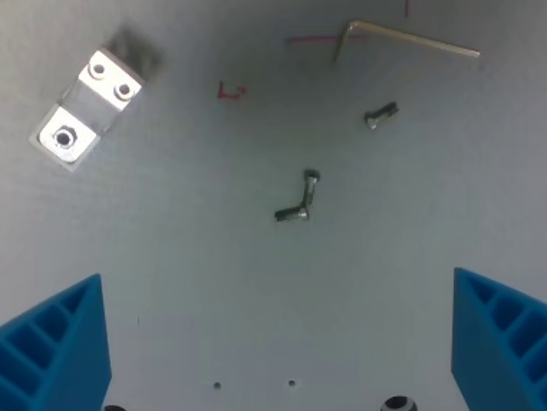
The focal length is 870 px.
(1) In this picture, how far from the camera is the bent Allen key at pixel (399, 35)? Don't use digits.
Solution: Three hundred fifty-nine millimetres.
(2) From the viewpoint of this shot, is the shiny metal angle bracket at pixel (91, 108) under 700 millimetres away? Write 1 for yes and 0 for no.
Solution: 1
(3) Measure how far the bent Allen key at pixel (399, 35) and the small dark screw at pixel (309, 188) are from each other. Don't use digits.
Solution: Seventy-five millimetres.
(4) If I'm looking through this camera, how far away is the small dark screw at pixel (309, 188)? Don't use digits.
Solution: Three hundred eighty millimetres.
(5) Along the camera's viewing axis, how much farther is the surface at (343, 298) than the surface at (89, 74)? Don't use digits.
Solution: Sixty-nine millimetres.
